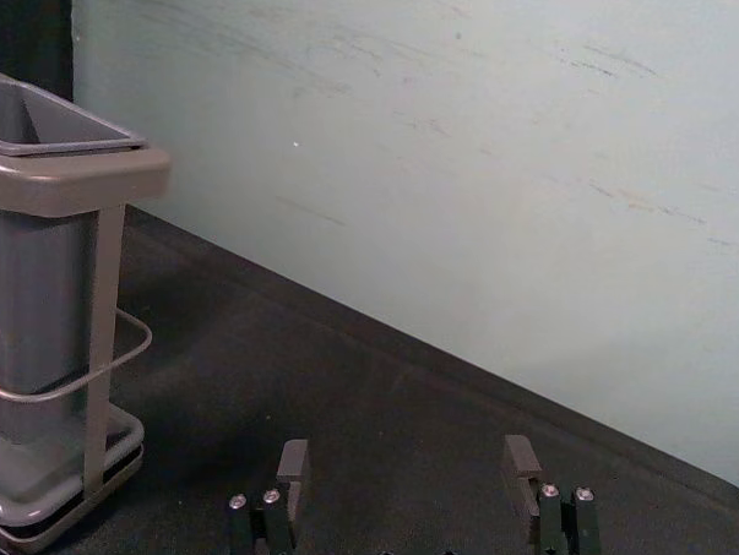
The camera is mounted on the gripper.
- So how far away from us is the point at (271, 92) in this picture? Answer in a sentence.
- The point at (271, 92) is at a depth of 711 mm.
- Range to the point at (331, 327)? Answer in a sentence.
- The range from the camera to the point at (331, 327) is 407 mm.
- Find the distance between the point at (128, 233) and the camera. Answer in a sentence.
- From where the picture was taken, the point at (128, 233) is about 444 mm away.
- What's the z-distance of the point at (379, 501) from the camera? Answer in a sentence.
- In camera coordinates, the point at (379, 501) has a depth of 269 mm.
- Taking the point at (101, 146) as the reference, how far behind it is the point at (520, 170) in depth? Answer in a sentence.
- The depth gap between the point at (101, 146) and the farther point at (520, 170) is 484 mm.
- How far off is the point at (566, 298) from whoever took this picture? Answer in a sentence.
- Measured from the camera, the point at (566, 298) is 680 mm away.
